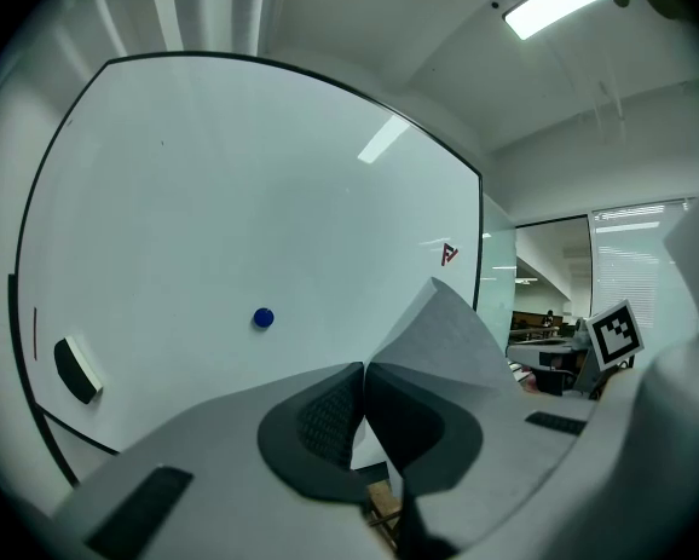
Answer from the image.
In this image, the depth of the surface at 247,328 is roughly 10.3 inches.
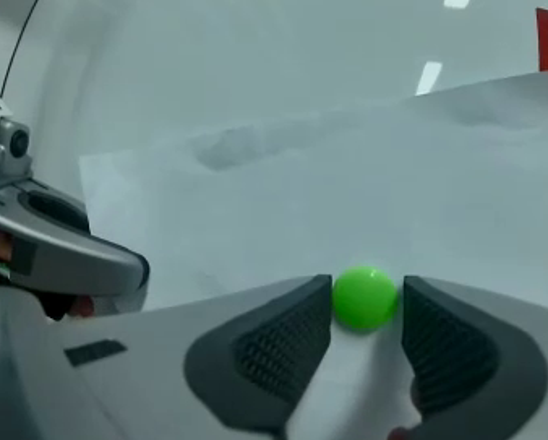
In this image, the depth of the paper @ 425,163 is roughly 3.6 inches.
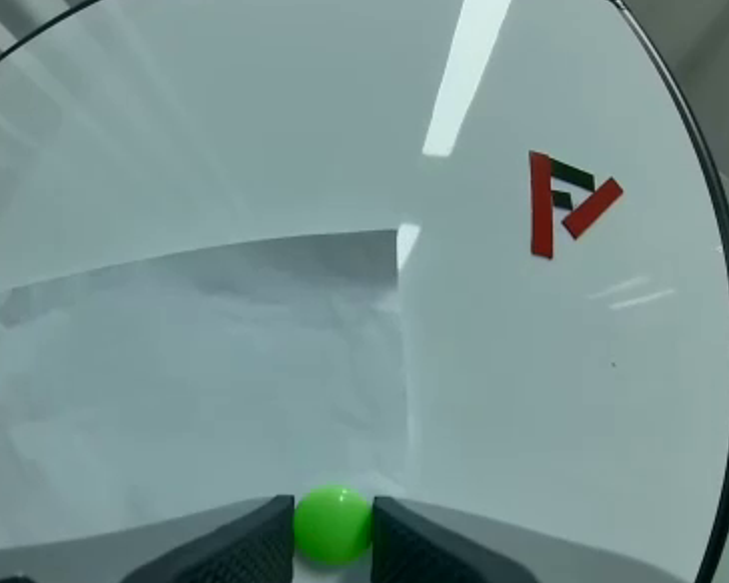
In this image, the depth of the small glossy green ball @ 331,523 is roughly 3.7 inches.
